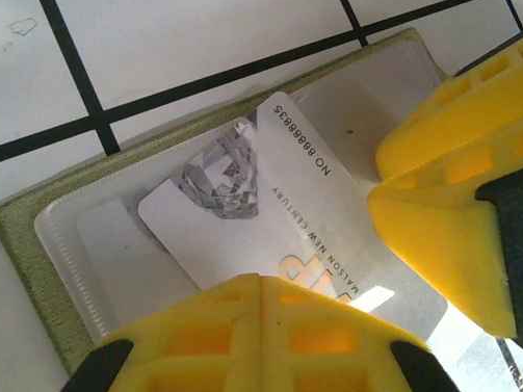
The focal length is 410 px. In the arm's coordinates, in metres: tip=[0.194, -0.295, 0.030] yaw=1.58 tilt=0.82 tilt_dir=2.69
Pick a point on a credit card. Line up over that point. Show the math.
Credit card: pixel (251, 198)
Spot straight below the gripper: (220, 289)
Gap right in the picture ≈ 0.005 m
Gap up in the picture ≈ 0.025 m
Picture right, in the arm's axes = (cos(yaw), sin(yaw)) = (cos(1.58), sin(1.58)) = (-0.009, 1.000)
Picture up, in the arm's axes = (-sin(yaw), cos(yaw)) = (-1.000, -0.009)
Move = gap right × picture right + gap up × picture up = 0.005 × (-0.009, 1.000) + 0.025 × (-1.000, -0.009) = (-0.025, 0.005) m
Goal = tip + move = (0.194, -0.295) + (-0.025, 0.005) = (0.169, -0.290) m
Length of the move = √((-0.025)² + 0.005²) = 0.025 m
Lined up to begin with (within 0.02 m)? 0.025 ≥ 0.02, so no
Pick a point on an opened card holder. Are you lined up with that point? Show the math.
Opened card holder: pixel (19, 231)
Spot straight below the gripper: (220, 289)
Gap right in the picture ≈ -0.051 m
Gap up in the picture ≈ 0.014 m
Picture right, in the arm's axes = (cos(yaw), sin(yaw)) = (cos(1.58), sin(1.58)) = (-0.009, 1.000)
Picture up, in the arm's axes = (-sin(yaw), cos(yaw)) = (-1.000, -0.009)
Move = gap right × picture right + gap up × picture up = -0.051 × (-0.009, 1.000) + 0.014 × (-1.000, -0.009) = (-0.014, -0.051) m
Goal = tip + move = (0.194, -0.295) + (-0.014, -0.051) = (0.180, -0.346) m
Length of the move = √((-0.014)² + (-0.051)²) = 0.053 m
Lined up (within 0.02 m)? 0.053 ≥ 0.02, so no
